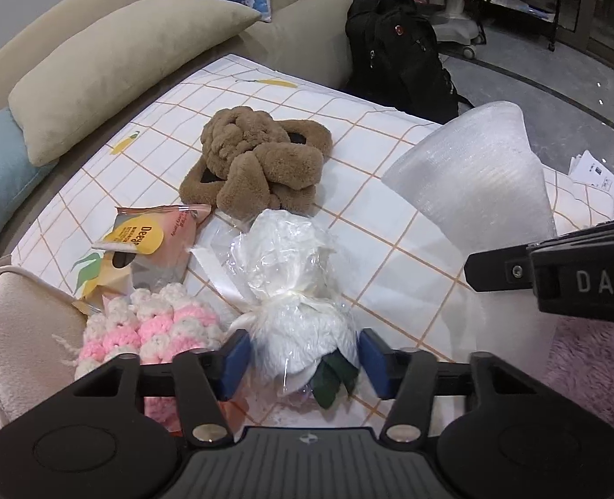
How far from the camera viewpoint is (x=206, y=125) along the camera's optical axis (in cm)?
27.4

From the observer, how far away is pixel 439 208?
0.430ft

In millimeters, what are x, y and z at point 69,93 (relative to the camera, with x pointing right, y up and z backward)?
(-346, 231, -349)

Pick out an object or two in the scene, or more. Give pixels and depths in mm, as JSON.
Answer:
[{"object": "checked blanket", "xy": [400, 246], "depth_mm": 225}]

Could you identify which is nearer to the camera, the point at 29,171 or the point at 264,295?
the point at 264,295

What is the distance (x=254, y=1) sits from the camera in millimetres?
550

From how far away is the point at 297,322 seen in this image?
0.140 m

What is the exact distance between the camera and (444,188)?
0.127 metres

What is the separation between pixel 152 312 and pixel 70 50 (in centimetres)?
61.7

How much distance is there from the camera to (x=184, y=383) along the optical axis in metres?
0.077

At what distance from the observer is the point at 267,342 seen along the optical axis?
0.140 metres

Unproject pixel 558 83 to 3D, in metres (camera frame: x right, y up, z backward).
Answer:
(1.026, 0.691, -0.932)

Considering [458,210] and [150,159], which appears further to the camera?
[150,159]

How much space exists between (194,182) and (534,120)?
106.4 cm

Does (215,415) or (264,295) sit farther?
(264,295)

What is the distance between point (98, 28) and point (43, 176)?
1.164 ft

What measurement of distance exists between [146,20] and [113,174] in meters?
0.318

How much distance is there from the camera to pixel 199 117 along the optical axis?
366mm
